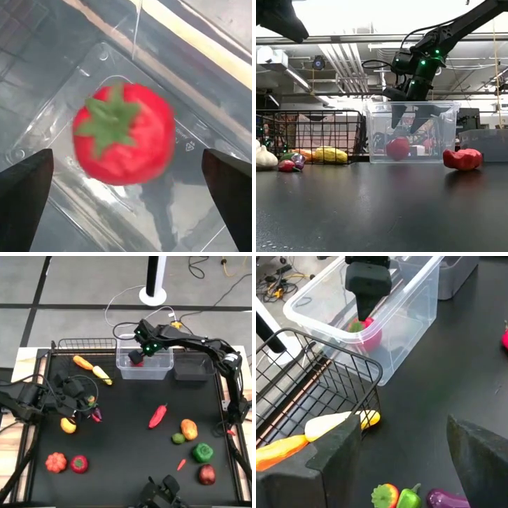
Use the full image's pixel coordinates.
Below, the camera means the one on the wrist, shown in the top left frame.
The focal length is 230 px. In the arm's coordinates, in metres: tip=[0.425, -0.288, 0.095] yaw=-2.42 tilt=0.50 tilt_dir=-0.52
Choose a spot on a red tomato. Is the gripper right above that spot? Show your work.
Red tomato: at (123, 134)
Where the gripper would land: (137, 159)
Offset right in the image ≈ -0.007 m
Offset up in the image ≈ 0.014 m
Image right, in the arm's axes = (cos(yaw), sin(yaw)) = (cos(-2.42), sin(-2.42)) = (-0.751, -0.661)
Image up, in the arm's axes = (-sin(yaw), cos(yaw)) = (0.661, -0.751)
Move = offset right × image right + offset up × image up = -0.007 × (-0.751, -0.661) + 0.014 × (0.661, -0.751) = (0.015, -0.006) m
New position = tip + move = (0.425, -0.288) + (0.015, -0.006) = (0.440, -0.294) m
Length of the move = √(0.015² + (-0.006)²) = 0.016 m
Lined up (within 0.02 m)? 0.016 < 0.02, so yes
